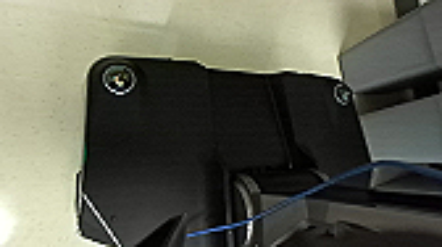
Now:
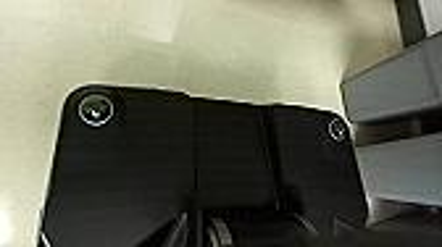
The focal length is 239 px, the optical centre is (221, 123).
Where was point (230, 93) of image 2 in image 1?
[233, 68]
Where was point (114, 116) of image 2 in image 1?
[137, 85]
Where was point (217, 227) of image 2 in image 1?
[245, 181]
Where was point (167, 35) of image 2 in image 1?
[165, 13]
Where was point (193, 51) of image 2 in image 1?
[195, 27]
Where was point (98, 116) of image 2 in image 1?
[122, 85]
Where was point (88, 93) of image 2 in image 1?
[109, 64]
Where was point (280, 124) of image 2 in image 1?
[289, 90]
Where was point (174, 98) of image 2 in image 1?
[191, 69]
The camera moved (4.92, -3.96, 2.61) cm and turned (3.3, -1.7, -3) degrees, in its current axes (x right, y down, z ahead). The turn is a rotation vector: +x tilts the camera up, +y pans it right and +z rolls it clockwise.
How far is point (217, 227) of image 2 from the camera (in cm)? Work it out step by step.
Same point in image 1: (245, 181)
Lens distortion: small
Corrected for the turn = (245, 181) rotated by (-3.3, 1.7, 3) degrees = (249, 197)
Disparity in x = 249 - 217 = 32 px
Pixels from centre = 249 - 221 = 28 px
Depth = (focal length · move right - pixels from centre · move ahead) / disparity = (239 · 4.92 - 28 · 2.61) / 32 = (1175.88 - 73.08) / 32 = 1102.8 / 32 = 34.5 cm
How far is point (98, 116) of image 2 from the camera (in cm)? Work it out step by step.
Same point in image 1: (122, 85)
Lens distortion: small
Corrected for the turn = (122, 85) rotated by (-3.3, 1.7, 3) degrees = (133, 95)
Disparity in x = 133 - 98 = 35 px
Pixels from centre = 133 - 221 = -88 px
Depth = (focal length · move right - pixels from centre · move ahead) / disparity = (239 · 4.92 - (-88) · 2.61) / 35 = (1175.88 - (-229.68)) / 35 = 1405.56 / 35 = 40.2 cm
